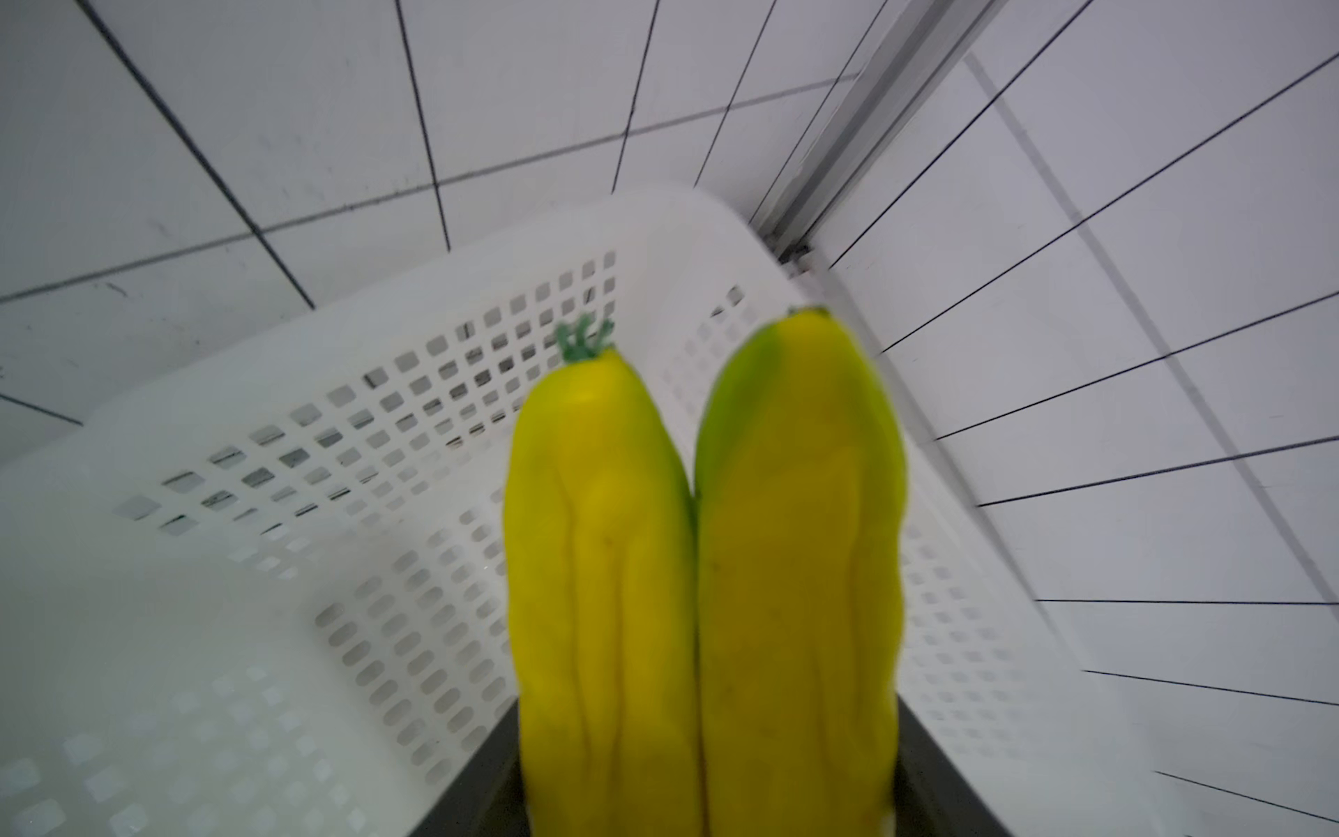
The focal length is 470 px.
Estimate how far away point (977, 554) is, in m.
0.204
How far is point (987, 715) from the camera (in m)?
0.234
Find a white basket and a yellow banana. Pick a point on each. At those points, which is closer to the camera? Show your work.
White basket: pixel (258, 660), depth ~ 18.4 cm
Yellow banana: pixel (597, 513), depth ~ 6.7 cm
Comparison: 6.7 < 18.4
Answer: yellow banana
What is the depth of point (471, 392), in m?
0.197
